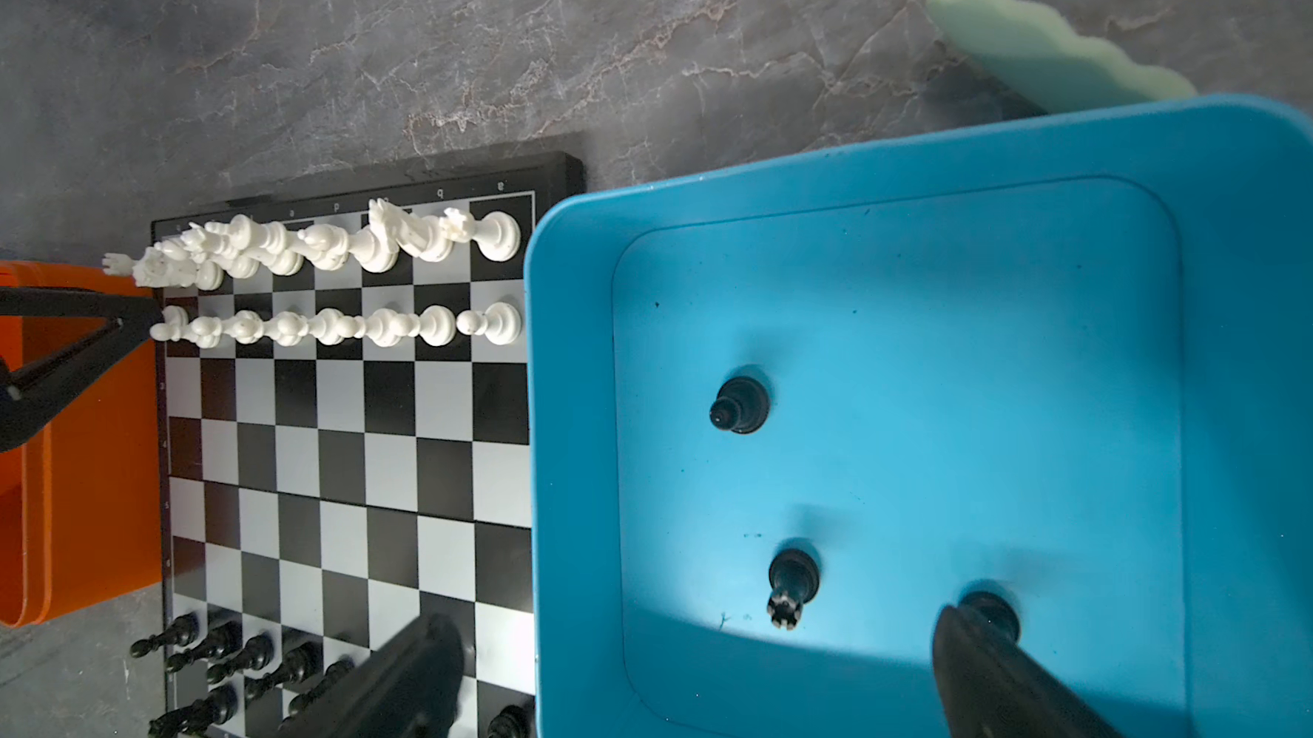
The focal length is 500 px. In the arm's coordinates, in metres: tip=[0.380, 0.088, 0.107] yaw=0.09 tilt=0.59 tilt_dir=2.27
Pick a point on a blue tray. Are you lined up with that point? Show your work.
Blue tray: pixel (1261, 372)
Going straight down, the gripper lands at: (780, 499)
Gap right in the picture ~ 0.114 m
Gap up in the picture ~ 0.045 m
Picture right, in the arm's axes = (cos(yaw), sin(yaw)) = (cos(0.09), sin(0.09)) = (0.996, 0.090)
Picture up, in the arm's axes = (-sin(yaw), cos(yaw)) = (-0.090, 0.996)
Move = gap right * picture right + gap up * picture up = 0.114 * (0.996, 0.090) + 0.045 * (-0.090, 0.996) = (0.109, 0.055) m
Target = tip + move = (0.380, 0.088) + (0.109, 0.055) = (0.489, 0.143) m
Length of the move = sqrt(0.109**2 + 0.055**2) = 0.122 m
Lined up (within 0.02 m)? 0.122 >= 0.02, so no
